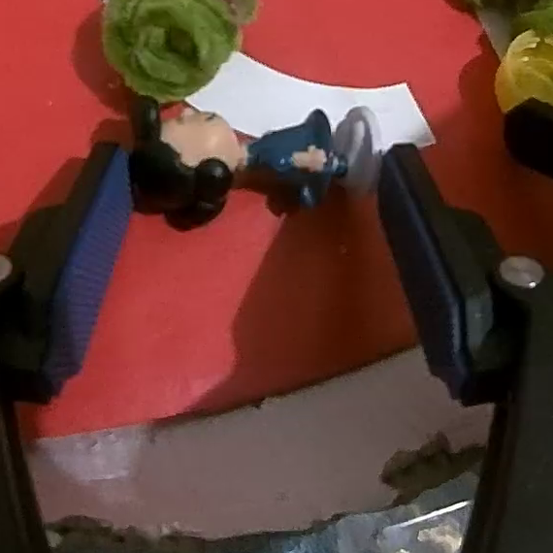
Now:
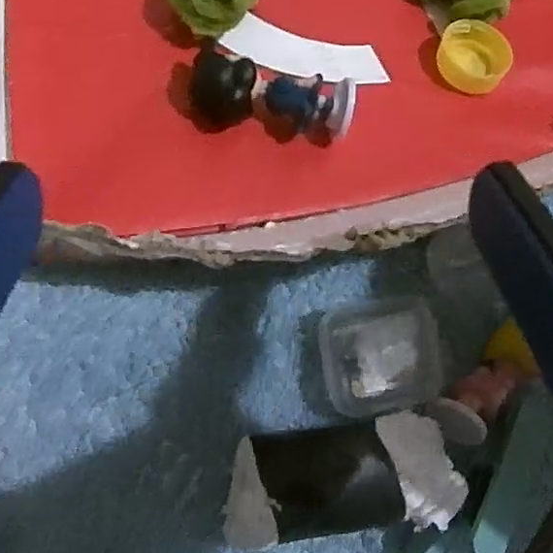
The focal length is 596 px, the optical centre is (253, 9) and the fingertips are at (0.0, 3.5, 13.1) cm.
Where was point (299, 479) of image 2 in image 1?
out of view
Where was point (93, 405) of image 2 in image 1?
out of view
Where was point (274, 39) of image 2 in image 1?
[270, 89]
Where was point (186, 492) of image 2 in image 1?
out of view
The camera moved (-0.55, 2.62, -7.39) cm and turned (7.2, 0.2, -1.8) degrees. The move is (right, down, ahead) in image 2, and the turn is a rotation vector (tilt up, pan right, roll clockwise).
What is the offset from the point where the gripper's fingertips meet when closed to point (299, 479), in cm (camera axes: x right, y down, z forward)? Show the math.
Same point in image 1: out of view, so can't triangulate
Estimated depth ~ 11.3 cm
Right of the camera ~ 1.1 cm
Down from the camera ~ 11.6 cm
Offset = (right, down, depth) - fingertips = (1.1, 11.6, 11.3) - (0.0, 3.5, 13.1) = (1.1, 8.1, -1.8) cm
Would closing now pinch that exact spot? no
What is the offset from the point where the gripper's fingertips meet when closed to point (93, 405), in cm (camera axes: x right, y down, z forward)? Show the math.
Same point in image 1: out of view, so can't triangulate
Estimated depth ~ 12.7 cm
Right of the camera ~ -4.2 cm
Down from the camera ~ 10.4 cm
Offset = (right, down, depth) - fingertips = (-4.2, 10.4, 12.7) - (0.0, 3.5, 13.1) = (-4.2, 6.9, -0.4) cm
Would closing now pinch that exact spot? no
